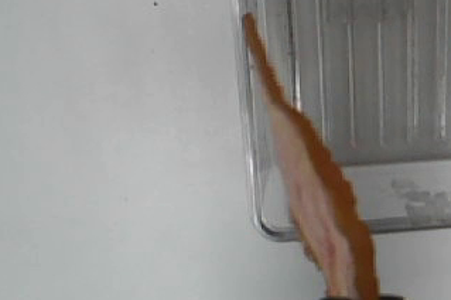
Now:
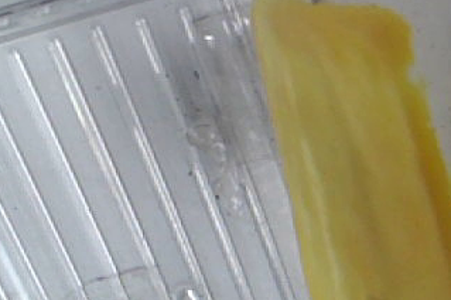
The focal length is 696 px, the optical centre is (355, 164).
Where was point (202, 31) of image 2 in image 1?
out of view
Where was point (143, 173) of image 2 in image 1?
out of view
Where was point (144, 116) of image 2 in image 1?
out of view
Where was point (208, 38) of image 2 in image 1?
out of view
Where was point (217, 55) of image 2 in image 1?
out of view
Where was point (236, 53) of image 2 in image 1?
out of view
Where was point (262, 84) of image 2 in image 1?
out of view
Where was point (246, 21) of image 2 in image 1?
out of view
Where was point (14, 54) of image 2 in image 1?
out of view
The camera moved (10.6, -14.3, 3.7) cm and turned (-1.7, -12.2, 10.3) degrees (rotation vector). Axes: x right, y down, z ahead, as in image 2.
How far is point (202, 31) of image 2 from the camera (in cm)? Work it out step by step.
In image 1: out of view, so can't triangulate
Estimated depth ≈ 16.9 cm
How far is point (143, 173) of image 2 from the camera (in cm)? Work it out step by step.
In image 1: out of view, so can't triangulate
Estimated depth ≈ 18.2 cm
